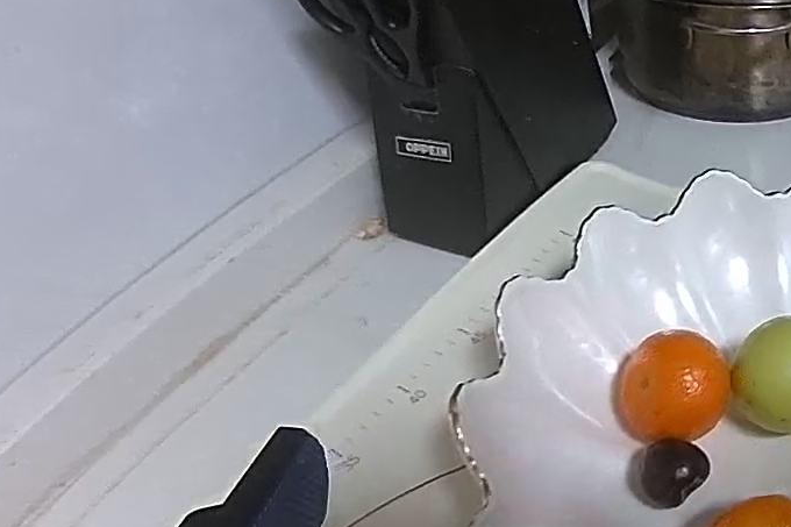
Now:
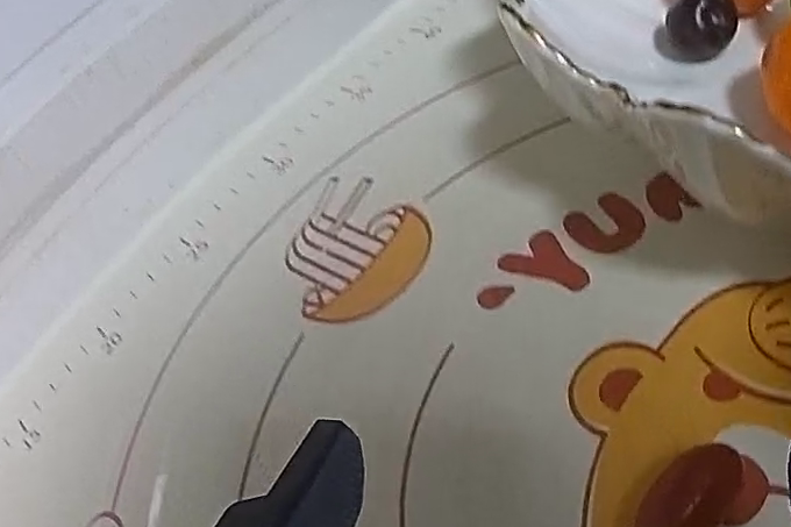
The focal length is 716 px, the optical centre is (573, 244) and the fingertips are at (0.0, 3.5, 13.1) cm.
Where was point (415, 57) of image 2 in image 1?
[401, 426]
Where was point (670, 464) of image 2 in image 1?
out of view
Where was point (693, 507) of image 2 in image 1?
out of view
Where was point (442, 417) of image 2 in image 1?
out of view
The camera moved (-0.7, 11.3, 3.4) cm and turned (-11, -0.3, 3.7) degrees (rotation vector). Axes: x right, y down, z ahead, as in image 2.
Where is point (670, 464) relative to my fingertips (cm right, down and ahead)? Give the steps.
Match in image 1: out of view, so can't triangulate
Depth: about 15.3 cm
Right of the camera: about 2.2 cm
Down from the camera: about 4.9 cm
Offset = (right, down, depth) - fingertips = (2.2, 4.9, 15.3) - (0.0, 3.5, 13.1) = (2.2, 1.4, 2.2) cm
Between the fingers? no
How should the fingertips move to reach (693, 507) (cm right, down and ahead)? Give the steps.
Match in image 1: out of view, so can't triangulate
Depth: about 14.4 cm
Right of the camera: about 2.6 cm
Down from the camera: about 5.6 cm
Offset = (right, down, depth) - fingertips = (2.6, 5.6, 14.4) - (0.0, 3.5, 13.1) = (2.6, 2.1, 1.3) cm
Between the fingers? no
